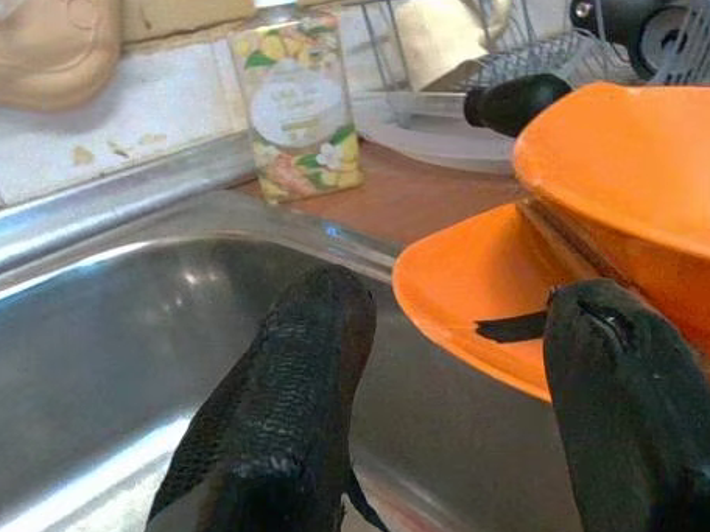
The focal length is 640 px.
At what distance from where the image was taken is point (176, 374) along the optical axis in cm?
44.4

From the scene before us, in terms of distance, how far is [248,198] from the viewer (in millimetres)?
461

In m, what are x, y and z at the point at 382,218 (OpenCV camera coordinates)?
(0.018, -0.031, 0.411)

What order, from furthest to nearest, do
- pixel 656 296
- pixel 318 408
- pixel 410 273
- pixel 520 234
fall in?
pixel 520 234, pixel 410 273, pixel 656 296, pixel 318 408

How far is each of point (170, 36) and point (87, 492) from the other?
34.4 centimetres

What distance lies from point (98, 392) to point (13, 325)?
0.228 ft

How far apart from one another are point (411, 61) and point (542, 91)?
171 millimetres

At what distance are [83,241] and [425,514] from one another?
0.283 m

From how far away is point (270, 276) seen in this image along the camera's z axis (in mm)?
400

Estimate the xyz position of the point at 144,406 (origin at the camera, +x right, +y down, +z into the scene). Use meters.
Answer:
(-0.143, 0.096, 0.441)

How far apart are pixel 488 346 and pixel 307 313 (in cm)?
15.0

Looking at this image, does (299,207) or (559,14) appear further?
(559,14)

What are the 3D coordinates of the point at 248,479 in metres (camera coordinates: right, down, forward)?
(-0.010, 0.020, 0.059)

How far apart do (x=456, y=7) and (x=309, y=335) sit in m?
0.508

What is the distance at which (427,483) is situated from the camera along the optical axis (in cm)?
36.0

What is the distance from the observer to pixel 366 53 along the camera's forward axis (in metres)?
0.590

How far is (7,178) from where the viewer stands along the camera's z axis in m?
0.454

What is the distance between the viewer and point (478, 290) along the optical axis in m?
0.262

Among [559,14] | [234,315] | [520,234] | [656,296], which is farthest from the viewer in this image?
[559,14]

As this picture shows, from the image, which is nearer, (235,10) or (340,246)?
(340,246)

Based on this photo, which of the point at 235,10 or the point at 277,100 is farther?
the point at 235,10

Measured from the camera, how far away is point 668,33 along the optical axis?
19.29 inches

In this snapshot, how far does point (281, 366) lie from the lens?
0.072 meters
